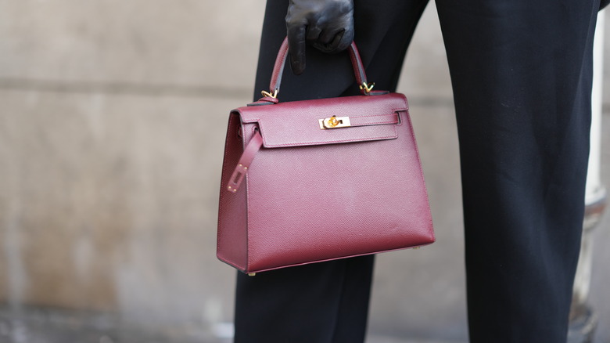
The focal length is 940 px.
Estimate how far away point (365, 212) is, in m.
1.298
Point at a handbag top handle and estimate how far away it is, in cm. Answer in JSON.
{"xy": [355, 66], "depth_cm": 129.5}
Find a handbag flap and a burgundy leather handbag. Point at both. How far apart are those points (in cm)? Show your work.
Handbag flap: pixel (317, 110), depth ≈ 128.2 cm
Burgundy leather handbag: pixel (320, 178), depth ≈ 127.5 cm
Gap across the image ≈ 9.3 cm
Depth gap = 128.2 − 127.5 = 0.7 cm
Distance = √(gap across the image² + depth gap²) = √(9.3² + 0.7²) = 9.3 cm
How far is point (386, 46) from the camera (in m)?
1.321
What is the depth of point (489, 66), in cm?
122.7
